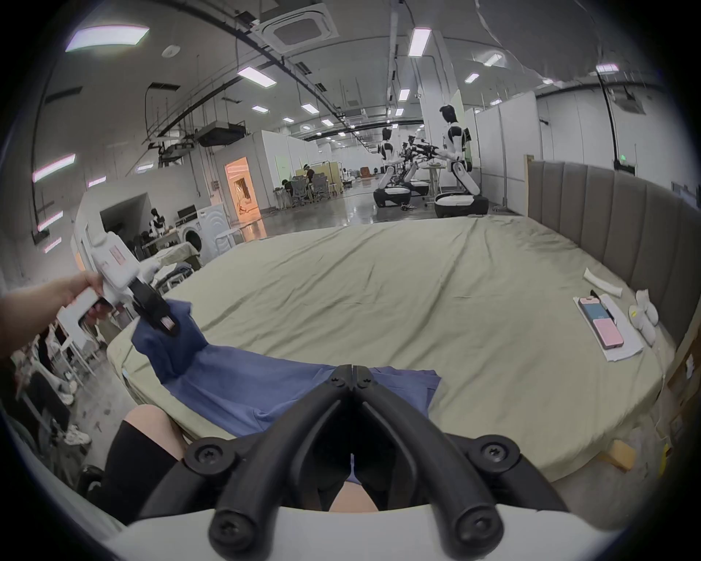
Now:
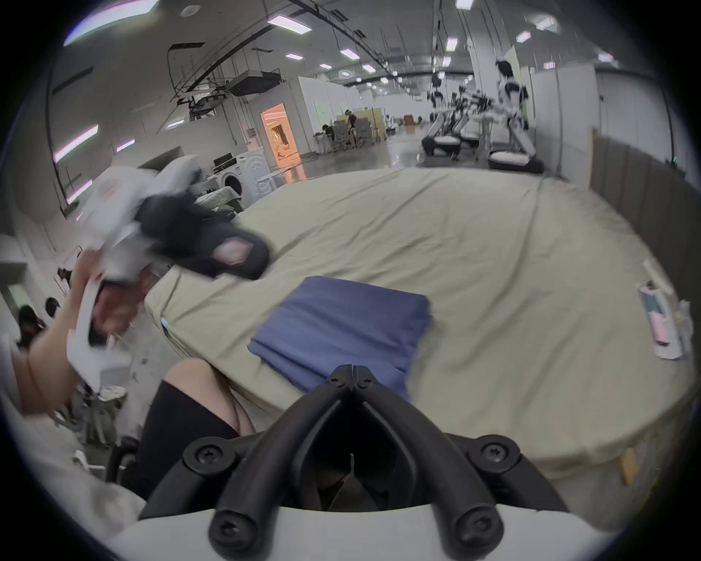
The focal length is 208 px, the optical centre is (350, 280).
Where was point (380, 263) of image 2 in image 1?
[302, 324]
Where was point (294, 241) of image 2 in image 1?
[235, 304]
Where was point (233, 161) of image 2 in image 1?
[195, 216]
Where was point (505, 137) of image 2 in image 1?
[452, 181]
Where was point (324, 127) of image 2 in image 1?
[284, 182]
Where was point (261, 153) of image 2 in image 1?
[222, 209]
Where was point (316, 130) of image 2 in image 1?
[276, 185]
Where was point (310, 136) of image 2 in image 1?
[270, 191]
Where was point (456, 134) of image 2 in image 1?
[406, 183]
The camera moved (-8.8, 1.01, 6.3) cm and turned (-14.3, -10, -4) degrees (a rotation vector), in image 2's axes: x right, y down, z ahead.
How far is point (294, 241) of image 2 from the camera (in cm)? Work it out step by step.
Match in image 1: (235, 304)
Lens distortion: too large to triangulate
Estimated depth ≈ 56.5 cm
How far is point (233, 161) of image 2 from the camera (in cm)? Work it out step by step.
Match in image 1: (195, 216)
Lens distortion: too large to triangulate
Estimated depth ≈ 216.9 cm
